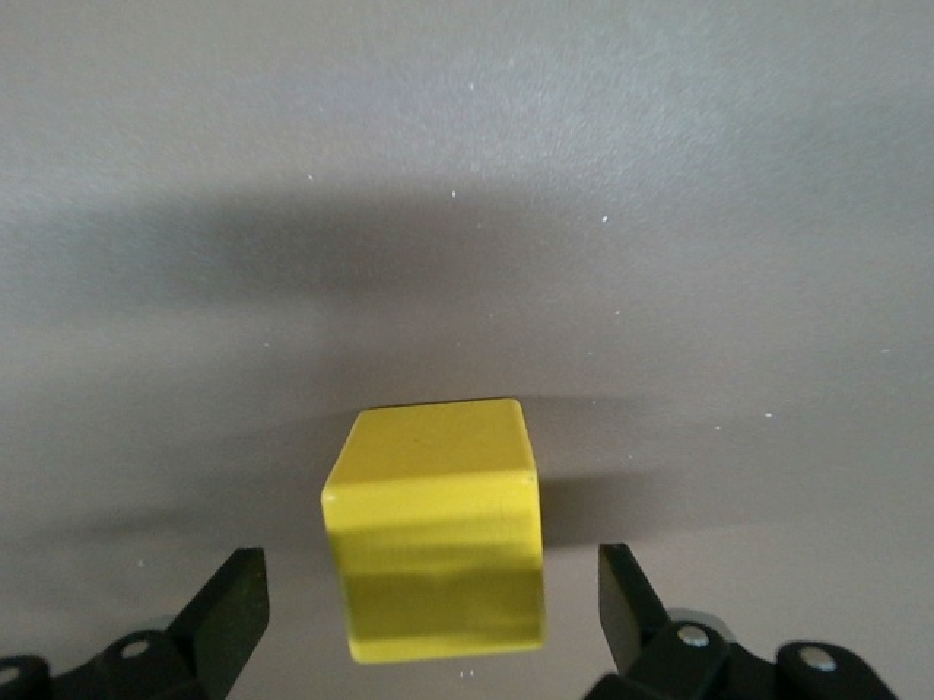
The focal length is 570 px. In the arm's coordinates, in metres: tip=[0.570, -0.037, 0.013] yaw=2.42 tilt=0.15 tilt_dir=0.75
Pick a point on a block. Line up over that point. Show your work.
Block: at (438, 538)
Going straight down, the gripper lands at: (433, 557)
Offset right in the picture ≈ 0.004 m
Offset up in the picture ≈ 0.022 m
Picture right, in the arm's axes = (cos(yaw), sin(yaw)) = (cos(2.42), sin(2.42)) = (-0.751, 0.661)
Picture up, in the arm's axes = (-sin(yaw), cos(yaw)) = (-0.661, -0.751)
Move = offset right · picture right + offset up · picture up = 0.004 · (-0.751, 0.661) + 0.022 · (-0.661, -0.751) = (-0.018, -0.014) m
Goal = tip + move = (0.570, -0.037) + (-0.018, -0.014) = (0.552, -0.051) m
Length of the move = √((-0.018)² + (-0.014)²) = 0.023 m
Already lined up (within 0.02 m)? 0.023 ≥ 0.02, so no
